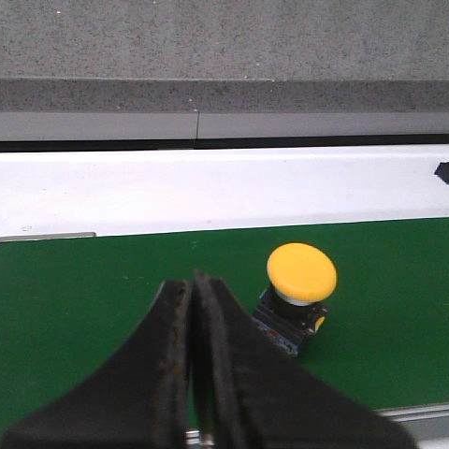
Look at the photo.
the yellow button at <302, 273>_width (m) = 0.037
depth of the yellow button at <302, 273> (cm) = 24.7
